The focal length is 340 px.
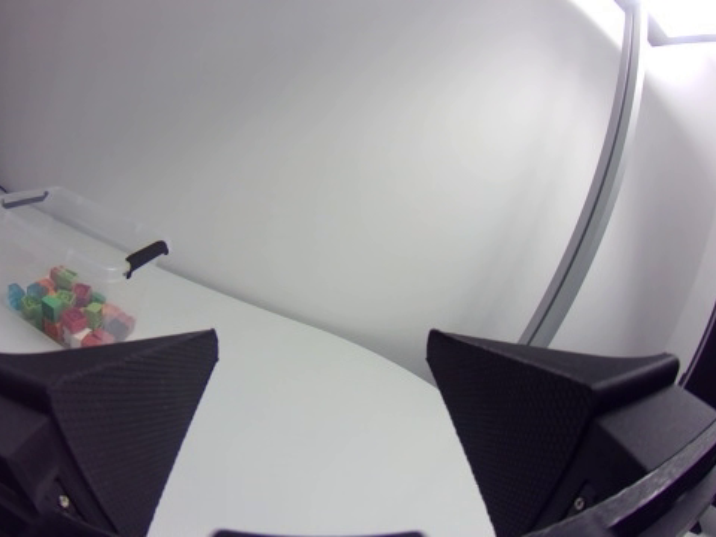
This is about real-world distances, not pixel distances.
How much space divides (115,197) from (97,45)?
0.427 metres

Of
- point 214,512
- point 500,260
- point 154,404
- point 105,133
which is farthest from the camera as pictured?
point 500,260

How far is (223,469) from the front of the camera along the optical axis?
0.341 metres

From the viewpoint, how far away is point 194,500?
0.915 ft

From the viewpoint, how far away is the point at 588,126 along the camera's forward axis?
0.771 m

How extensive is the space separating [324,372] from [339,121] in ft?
1.752

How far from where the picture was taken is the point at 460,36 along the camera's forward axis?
0.662 m

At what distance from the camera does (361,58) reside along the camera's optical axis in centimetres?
65.8

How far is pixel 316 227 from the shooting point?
30.18 inches

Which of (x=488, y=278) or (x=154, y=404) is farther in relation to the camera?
(x=488, y=278)

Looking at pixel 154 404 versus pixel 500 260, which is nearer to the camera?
pixel 154 404

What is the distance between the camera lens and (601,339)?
97.9 cm

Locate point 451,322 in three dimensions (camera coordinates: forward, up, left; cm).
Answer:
(89.3, -14.8, -25.4)

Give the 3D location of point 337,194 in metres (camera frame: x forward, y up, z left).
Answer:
(0.749, 0.166, 0.044)

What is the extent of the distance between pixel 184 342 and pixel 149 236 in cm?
48.6

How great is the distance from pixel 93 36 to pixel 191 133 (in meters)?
0.445

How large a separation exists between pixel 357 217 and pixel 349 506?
1.939 ft

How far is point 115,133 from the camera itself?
2.042 ft

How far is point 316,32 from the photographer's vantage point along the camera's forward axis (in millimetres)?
623

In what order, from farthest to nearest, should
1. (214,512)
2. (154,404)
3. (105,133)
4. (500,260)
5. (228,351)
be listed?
(500,260)
(105,133)
(228,351)
(214,512)
(154,404)

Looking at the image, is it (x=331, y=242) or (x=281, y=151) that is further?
(x=331, y=242)

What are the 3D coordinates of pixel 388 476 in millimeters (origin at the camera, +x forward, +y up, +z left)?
(450, -319, -53)

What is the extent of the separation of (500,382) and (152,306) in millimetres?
669
